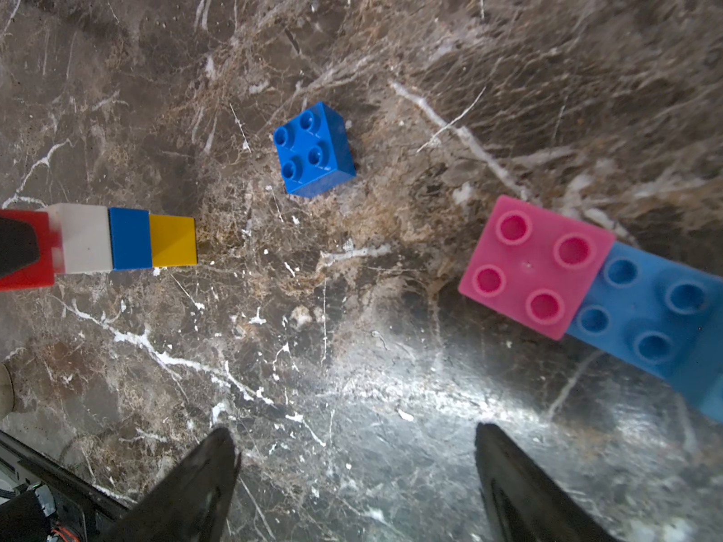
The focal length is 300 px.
The move from the red lego block @ x=542, y=253 to the small blue brick @ x=129, y=221 in camera left/right, up/down and forward/back is 0.181 metres left, 0.021 metres up and 0.081 metres forward.
For the studded blue brick @ x=316, y=159 to get to the red lego block @ x=542, y=253, it must be dragged across the image to the right.
Sliding the studded blue brick @ x=316, y=159 over to the red lego block @ x=542, y=253 would move it in the image in this vertical direction: down.
